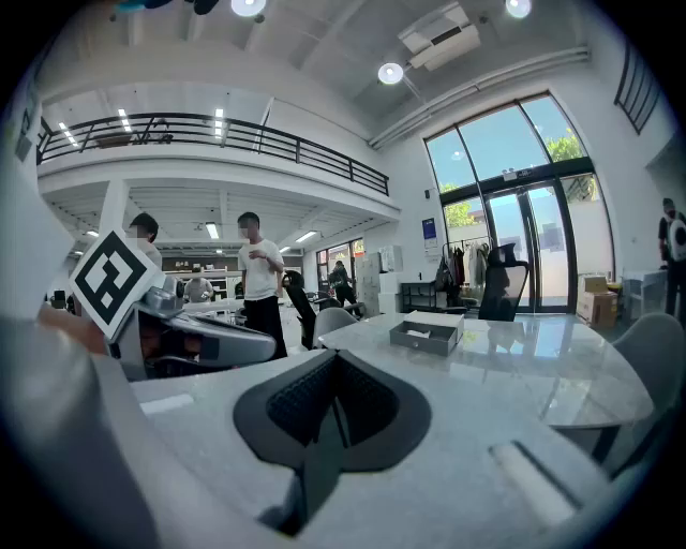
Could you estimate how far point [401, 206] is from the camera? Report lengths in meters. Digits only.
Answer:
3.906
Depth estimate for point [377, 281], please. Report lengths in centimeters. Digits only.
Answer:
403.3
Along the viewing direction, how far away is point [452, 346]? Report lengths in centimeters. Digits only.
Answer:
47.5
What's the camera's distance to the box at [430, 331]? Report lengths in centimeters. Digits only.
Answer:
60.4
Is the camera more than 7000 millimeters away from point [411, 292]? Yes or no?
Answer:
no
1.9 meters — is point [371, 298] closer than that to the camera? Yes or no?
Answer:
no
